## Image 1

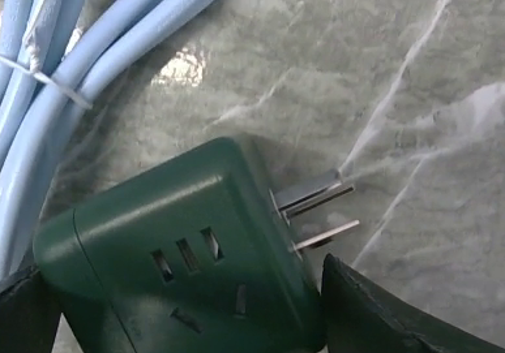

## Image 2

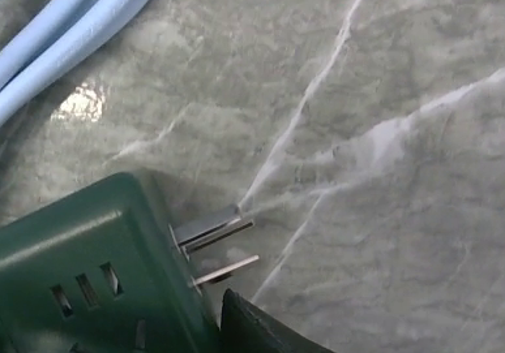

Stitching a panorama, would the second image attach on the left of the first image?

No.

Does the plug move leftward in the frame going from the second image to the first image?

No.

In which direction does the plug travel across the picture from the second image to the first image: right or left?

Right.

